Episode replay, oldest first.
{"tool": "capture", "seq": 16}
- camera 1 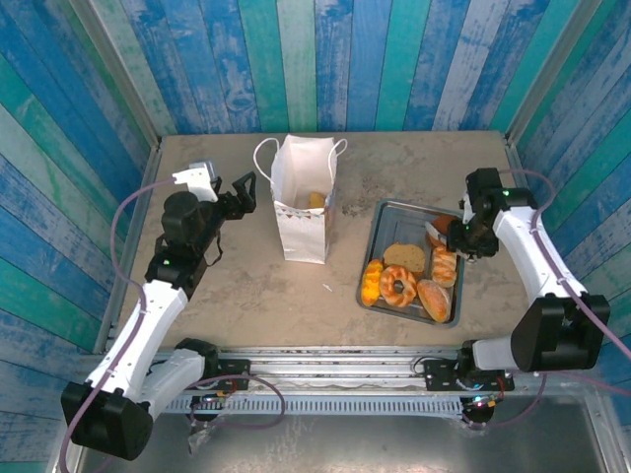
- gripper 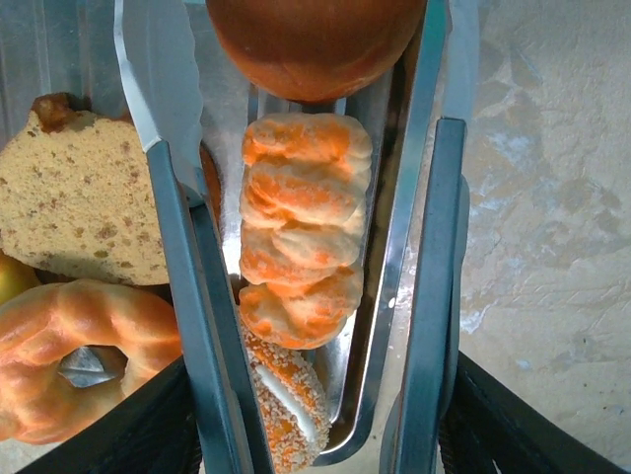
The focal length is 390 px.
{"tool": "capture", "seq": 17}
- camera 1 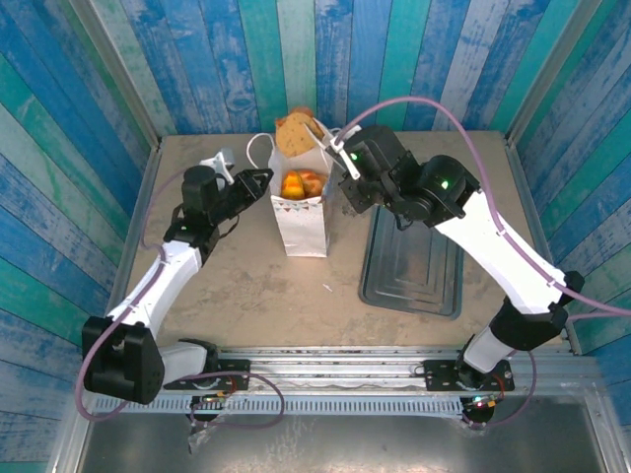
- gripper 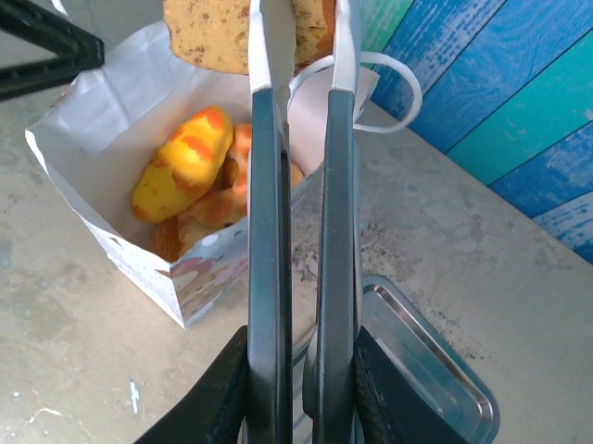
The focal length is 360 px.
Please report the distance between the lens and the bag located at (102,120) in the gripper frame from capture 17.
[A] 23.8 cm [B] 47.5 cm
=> [A] 23.8 cm
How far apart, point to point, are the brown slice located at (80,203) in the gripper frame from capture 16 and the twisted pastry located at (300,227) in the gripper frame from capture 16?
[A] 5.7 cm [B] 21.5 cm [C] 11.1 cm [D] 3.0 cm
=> [C] 11.1 cm
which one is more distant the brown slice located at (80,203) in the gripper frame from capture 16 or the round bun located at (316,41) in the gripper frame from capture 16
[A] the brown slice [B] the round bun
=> [A] the brown slice
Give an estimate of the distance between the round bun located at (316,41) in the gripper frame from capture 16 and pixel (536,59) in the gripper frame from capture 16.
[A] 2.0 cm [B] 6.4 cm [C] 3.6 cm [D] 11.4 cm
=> [D] 11.4 cm
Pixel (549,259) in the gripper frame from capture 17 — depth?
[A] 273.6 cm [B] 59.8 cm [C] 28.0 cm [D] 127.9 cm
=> [B] 59.8 cm
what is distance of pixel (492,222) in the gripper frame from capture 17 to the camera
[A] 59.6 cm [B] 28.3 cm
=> [A] 59.6 cm
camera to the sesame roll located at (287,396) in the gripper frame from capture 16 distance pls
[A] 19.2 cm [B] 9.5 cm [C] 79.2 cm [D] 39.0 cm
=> [A] 19.2 cm
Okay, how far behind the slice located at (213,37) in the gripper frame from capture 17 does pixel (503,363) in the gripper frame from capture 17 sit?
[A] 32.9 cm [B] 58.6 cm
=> [A] 32.9 cm
